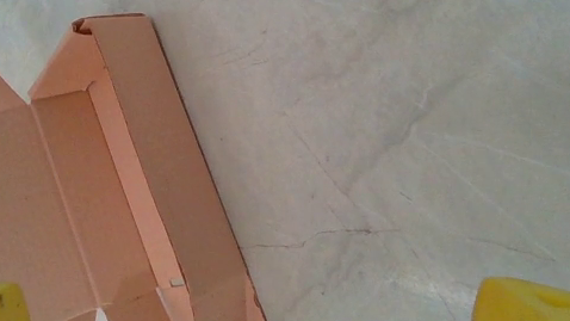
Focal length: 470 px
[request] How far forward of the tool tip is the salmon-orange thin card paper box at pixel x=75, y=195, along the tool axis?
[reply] About 18 cm along the axis.
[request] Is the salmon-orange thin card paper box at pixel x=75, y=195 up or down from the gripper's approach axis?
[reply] Move down.
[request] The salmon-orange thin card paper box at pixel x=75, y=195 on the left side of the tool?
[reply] yes
